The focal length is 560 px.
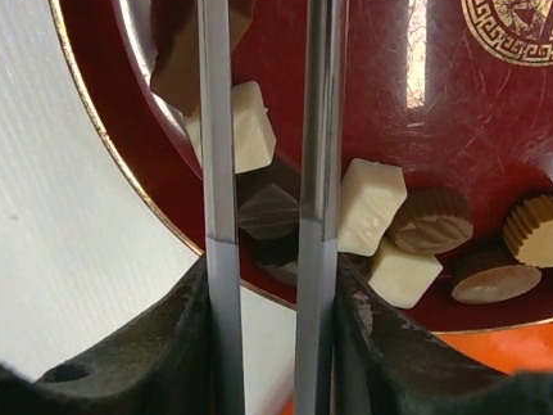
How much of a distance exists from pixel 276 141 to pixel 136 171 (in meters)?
0.050

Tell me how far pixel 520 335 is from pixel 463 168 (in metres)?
0.124

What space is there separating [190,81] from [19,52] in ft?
0.186

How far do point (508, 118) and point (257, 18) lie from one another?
101 mm

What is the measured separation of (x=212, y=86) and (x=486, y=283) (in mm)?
172

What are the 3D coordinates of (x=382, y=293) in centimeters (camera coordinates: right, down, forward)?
(4.4, 3.6, 23.2)

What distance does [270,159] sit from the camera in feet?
0.606

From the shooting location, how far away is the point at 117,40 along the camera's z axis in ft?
0.519

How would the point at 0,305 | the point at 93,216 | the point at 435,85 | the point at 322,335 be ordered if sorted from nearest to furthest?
the point at 322,335 → the point at 435,85 → the point at 93,216 → the point at 0,305

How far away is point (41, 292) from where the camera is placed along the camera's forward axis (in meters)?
0.234

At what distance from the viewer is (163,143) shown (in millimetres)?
182

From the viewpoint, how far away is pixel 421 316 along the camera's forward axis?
0.241 meters

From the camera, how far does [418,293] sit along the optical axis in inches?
9.20

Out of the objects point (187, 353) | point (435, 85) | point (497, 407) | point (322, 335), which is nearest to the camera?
point (497, 407)

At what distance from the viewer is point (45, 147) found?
0.625 feet

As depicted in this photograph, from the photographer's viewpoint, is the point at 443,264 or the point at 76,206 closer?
the point at 76,206

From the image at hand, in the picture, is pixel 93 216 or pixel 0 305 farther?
pixel 0 305

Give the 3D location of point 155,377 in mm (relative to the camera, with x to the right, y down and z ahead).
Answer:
(-15, 21, 69)

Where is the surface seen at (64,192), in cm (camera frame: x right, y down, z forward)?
(-7.8, -0.6, 20.4)

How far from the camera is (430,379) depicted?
69mm

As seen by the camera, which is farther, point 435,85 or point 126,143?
point 435,85

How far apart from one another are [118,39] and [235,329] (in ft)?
0.312

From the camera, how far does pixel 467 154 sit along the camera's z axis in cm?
21.0
